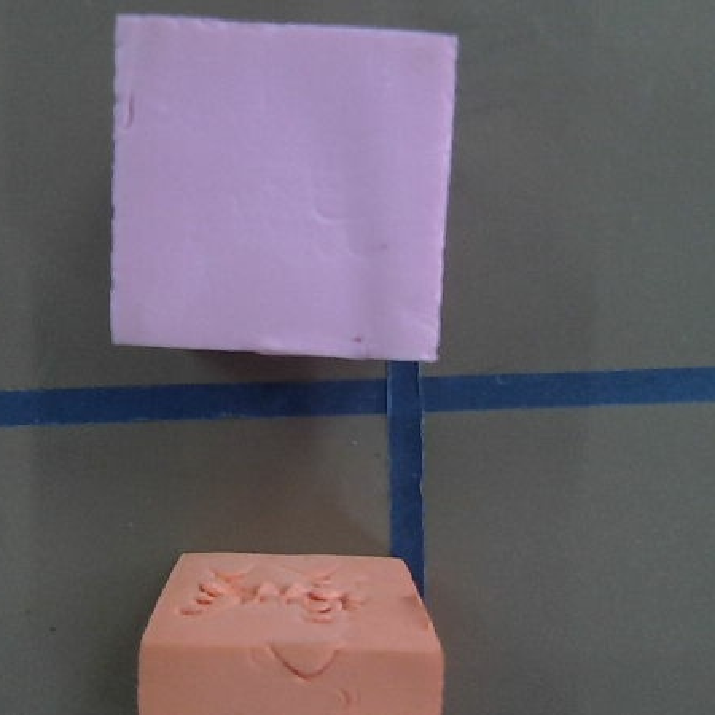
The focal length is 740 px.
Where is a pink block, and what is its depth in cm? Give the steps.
Position in the image: (281, 174)
Edges: (113, 178), (446, 198)
Span in pixels = sqrt((446 - 113)^2 + (198 - 178)^2) = 334 px
Physical span: about 6.2 cm
Depth = focal length * physical span / span in pixels = 740 * 6.2 / 334 = 13.7 cm
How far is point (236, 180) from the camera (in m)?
0.137
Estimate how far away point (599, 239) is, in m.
0.201
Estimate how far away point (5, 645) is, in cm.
20.4
